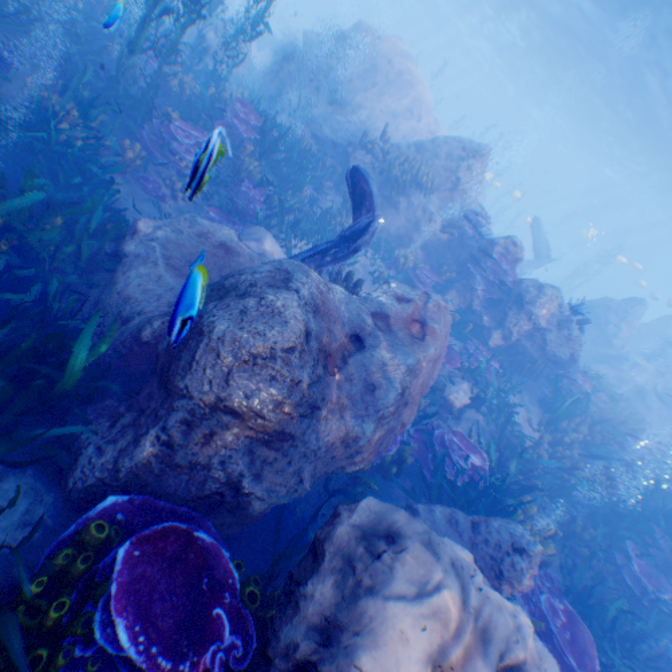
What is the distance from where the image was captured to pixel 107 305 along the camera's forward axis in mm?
5684

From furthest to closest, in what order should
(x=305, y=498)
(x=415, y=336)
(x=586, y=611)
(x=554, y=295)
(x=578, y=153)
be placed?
(x=578, y=153) > (x=554, y=295) > (x=586, y=611) > (x=415, y=336) > (x=305, y=498)

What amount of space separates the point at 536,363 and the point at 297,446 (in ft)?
31.6

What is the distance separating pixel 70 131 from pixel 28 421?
5.33 metres

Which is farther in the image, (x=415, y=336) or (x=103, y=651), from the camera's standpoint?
(x=415, y=336)

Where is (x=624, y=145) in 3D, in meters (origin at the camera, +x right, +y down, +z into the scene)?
(23.24, -15.49, 35.85)

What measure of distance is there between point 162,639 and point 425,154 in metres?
14.7

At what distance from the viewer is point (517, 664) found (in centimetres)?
374

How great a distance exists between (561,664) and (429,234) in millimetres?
10077

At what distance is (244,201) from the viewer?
1025 centimetres

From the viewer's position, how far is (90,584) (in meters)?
3.14

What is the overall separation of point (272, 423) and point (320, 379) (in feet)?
2.84

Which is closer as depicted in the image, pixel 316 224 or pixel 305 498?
pixel 305 498

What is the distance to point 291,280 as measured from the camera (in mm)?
5021

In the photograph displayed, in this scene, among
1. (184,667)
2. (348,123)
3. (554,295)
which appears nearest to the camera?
(184,667)

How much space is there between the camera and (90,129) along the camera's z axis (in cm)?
747

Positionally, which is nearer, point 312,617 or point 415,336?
point 312,617

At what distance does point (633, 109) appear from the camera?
28305mm

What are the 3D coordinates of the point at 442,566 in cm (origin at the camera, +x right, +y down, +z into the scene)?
(83, 183, 350)

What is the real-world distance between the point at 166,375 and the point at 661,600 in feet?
37.5

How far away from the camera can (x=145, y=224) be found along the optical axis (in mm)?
6451

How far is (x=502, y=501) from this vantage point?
8391 millimetres

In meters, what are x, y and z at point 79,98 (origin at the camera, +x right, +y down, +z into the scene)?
(-4.66, -4.32, 7.41)
